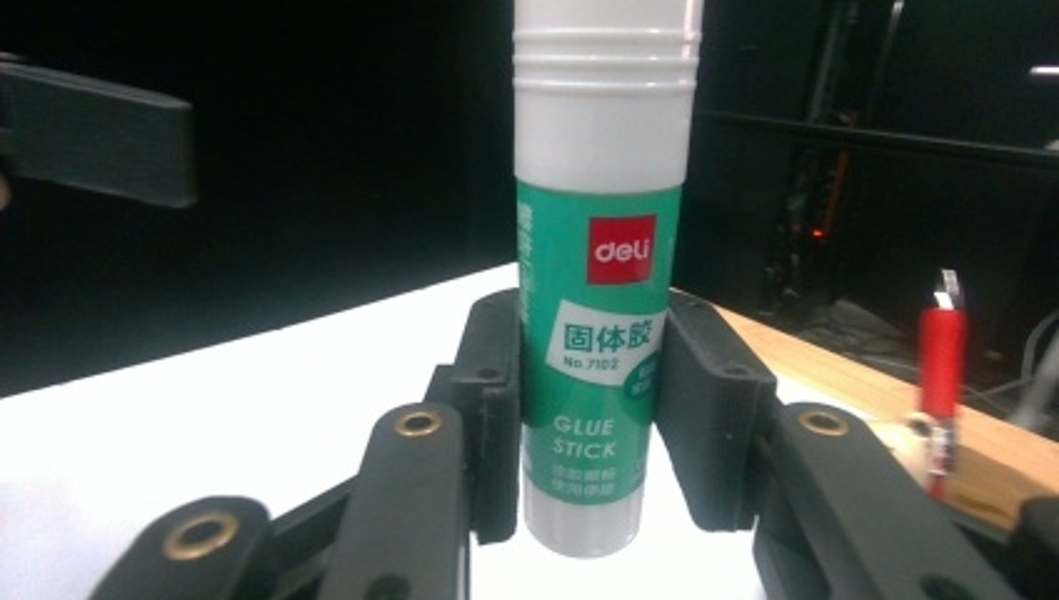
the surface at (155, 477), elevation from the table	0.0 cm
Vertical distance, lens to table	20.3 cm
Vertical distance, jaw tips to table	14.8 cm
